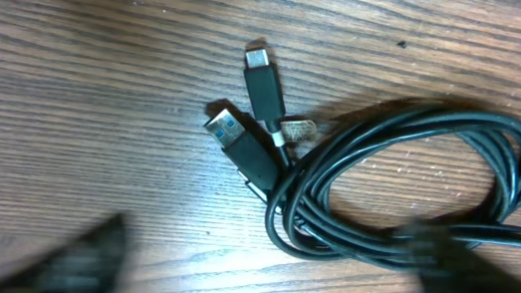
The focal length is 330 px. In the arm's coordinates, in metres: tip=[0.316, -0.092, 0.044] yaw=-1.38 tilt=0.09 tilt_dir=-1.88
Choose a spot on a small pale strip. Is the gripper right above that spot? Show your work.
Small pale strip: at (298, 129)
Where the gripper would land: (260, 136)
Error right in the image: about 0.017 m
Error up in the image: about 0.002 m
Image right, in the arm's axes = (cos(yaw), sin(yaw)) = (cos(-1.38), sin(-1.38)) = (0.190, -0.982)
Image up, in the arm's axes = (-sin(yaw), cos(yaw)) = (0.982, 0.190)
Move = error right * image right + error up * image up = 0.017 * (0.190, -0.982) + 0.002 * (0.982, 0.190) = (0.005, -0.016) m
New position = tip + move = (0.316, -0.092) + (0.005, -0.016) = (0.321, -0.108) m
Distance to move = sqrt(0.005^2 + (-0.016)^2) = 0.017 m
Lined up (within 0.02 m)? 0.017 < 0.02, so yes
